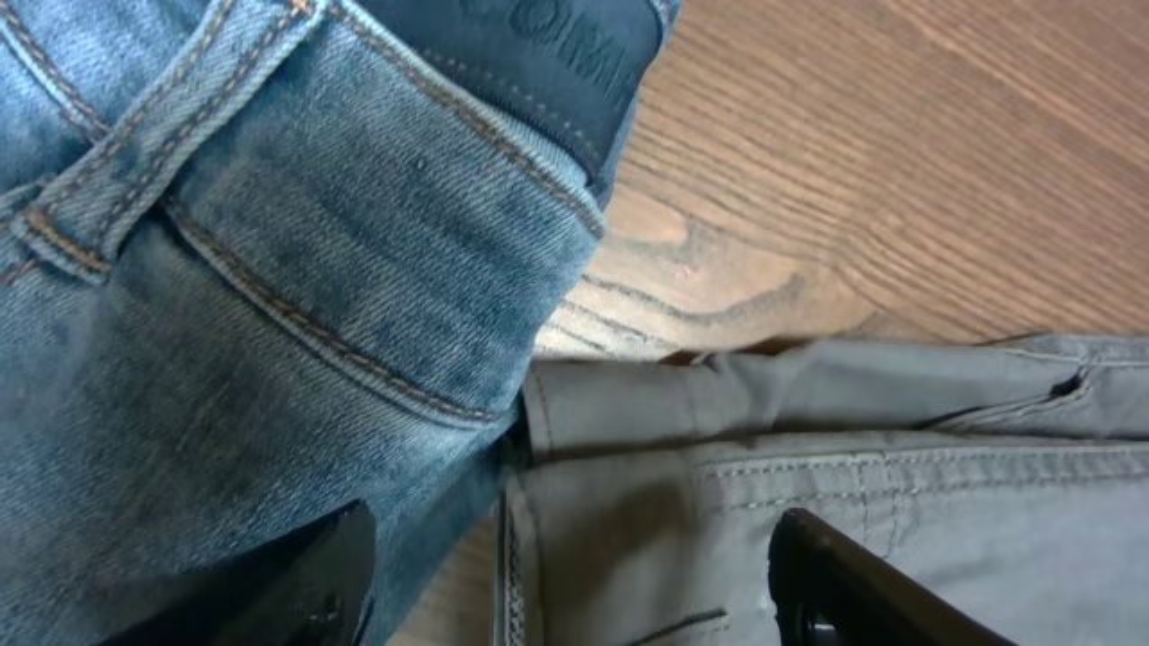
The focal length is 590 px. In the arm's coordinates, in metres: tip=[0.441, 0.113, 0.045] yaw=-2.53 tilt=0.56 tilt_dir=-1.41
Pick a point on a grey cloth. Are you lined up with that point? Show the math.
Grey cloth: at (963, 451)
Going straight down, the gripper lands at: (525, 477)
Gap right in the picture ≈ 0.136 m
Gap up in the picture ≈ 0.001 m
Picture right, in the arm's axes = (cos(yaw), sin(yaw)) = (cos(-2.53), sin(-2.53)) = (-0.819, -0.574)
Picture up, in the arm's axes = (-sin(yaw), cos(yaw)) = (0.574, -0.819)
Move = gap right · picture right + gap up · picture up = 0.136 · (-0.819, -0.574) + 0.001 · (0.574, -0.819) = (-0.111, -0.079) m
New position = tip + move = (0.441, 0.113) + (-0.111, -0.079) = (0.330, 0.034) m
Length of the move = √((-0.111)² + (-0.079)²) = 0.136 m
Lined up (within 0.02 m)? 0.136 ≥ 0.02, so no
